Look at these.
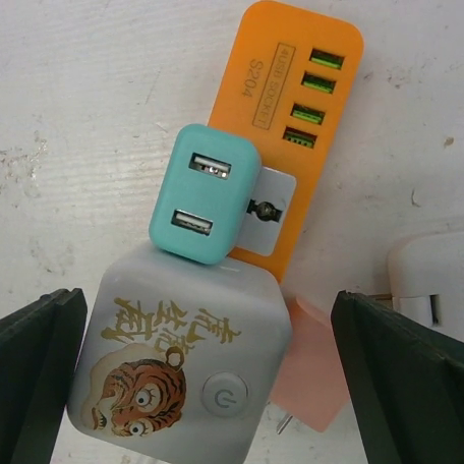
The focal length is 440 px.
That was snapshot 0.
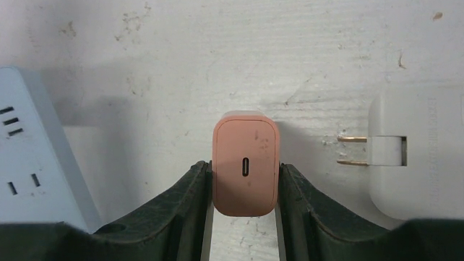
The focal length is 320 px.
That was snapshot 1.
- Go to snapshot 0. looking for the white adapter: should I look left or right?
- Right
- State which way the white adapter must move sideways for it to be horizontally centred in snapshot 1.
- Right
